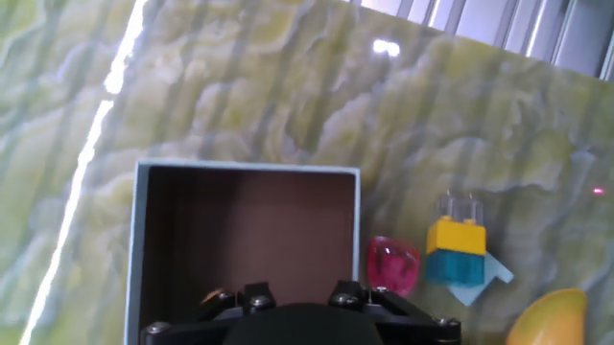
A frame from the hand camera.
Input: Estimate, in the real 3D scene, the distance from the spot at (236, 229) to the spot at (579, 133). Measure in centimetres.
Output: 27.6 cm
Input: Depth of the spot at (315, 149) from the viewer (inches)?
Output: 13.7 in
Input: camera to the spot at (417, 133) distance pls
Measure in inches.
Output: 13.5 in
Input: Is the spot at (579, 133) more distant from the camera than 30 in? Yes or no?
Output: No
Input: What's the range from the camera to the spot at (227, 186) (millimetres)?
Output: 347 mm
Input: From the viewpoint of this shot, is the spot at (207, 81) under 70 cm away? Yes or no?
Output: Yes
